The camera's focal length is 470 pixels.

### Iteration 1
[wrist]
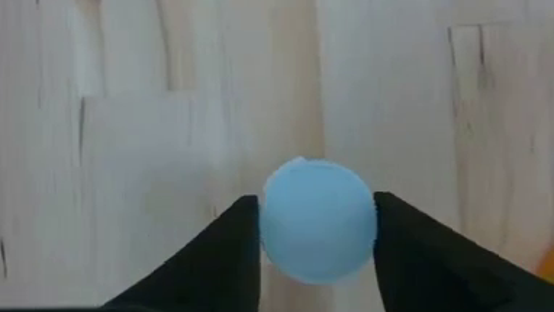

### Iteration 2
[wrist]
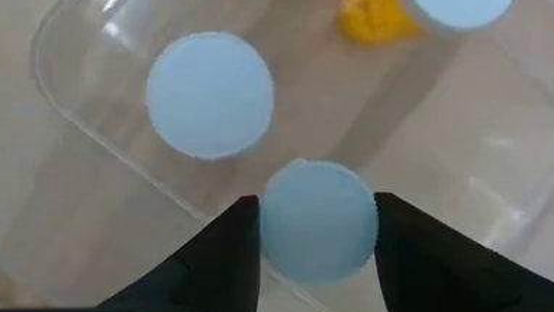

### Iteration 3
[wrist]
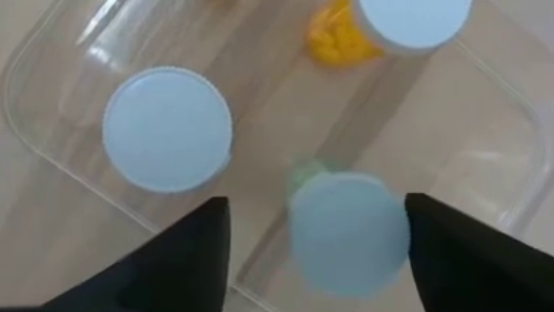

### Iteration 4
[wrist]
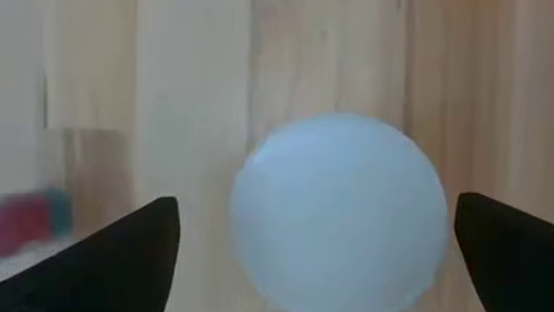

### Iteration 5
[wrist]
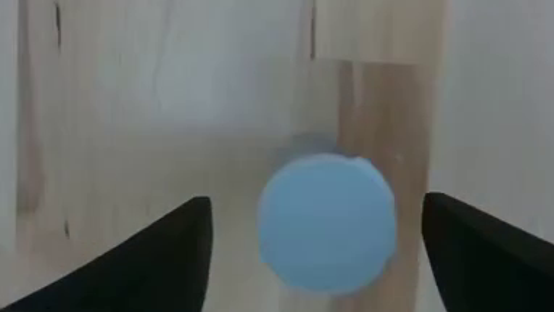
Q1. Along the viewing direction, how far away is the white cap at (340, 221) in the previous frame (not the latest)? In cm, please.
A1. 9.1 centimeters

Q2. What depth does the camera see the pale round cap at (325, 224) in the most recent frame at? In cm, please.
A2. 8.9 centimeters

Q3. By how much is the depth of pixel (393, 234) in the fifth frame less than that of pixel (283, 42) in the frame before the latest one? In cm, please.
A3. 7.4 centimeters

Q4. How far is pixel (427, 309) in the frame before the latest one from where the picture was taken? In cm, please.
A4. 16.0 centimeters

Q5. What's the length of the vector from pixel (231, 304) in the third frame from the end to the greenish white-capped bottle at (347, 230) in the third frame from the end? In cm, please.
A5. 8.1 centimeters

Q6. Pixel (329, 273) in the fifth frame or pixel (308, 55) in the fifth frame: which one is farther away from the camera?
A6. pixel (308, 55) in the fifth frame

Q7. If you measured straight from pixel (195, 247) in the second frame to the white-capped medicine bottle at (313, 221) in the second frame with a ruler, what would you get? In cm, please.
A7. 2.9 centimeters

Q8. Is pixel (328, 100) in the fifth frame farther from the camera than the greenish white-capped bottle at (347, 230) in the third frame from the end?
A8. yes

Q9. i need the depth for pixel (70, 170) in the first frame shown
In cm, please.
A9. 16.9 centimeters

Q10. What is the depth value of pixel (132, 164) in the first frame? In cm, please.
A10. 16.7 centimeters

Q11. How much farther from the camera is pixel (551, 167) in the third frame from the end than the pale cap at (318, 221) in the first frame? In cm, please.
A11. 8.4 centimeters

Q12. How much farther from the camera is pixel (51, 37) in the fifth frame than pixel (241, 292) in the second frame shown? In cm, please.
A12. 6.4 centimeters

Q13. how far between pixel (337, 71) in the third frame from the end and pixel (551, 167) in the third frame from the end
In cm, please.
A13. 9.3 centimeters

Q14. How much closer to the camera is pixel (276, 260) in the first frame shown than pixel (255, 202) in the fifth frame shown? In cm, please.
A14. 5.2 centimeters

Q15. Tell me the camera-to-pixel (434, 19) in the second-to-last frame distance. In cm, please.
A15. 15.4 centimeters

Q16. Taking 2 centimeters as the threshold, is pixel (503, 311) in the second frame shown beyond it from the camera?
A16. yes

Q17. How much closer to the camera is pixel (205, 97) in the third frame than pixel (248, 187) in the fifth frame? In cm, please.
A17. 5.4 centimeters

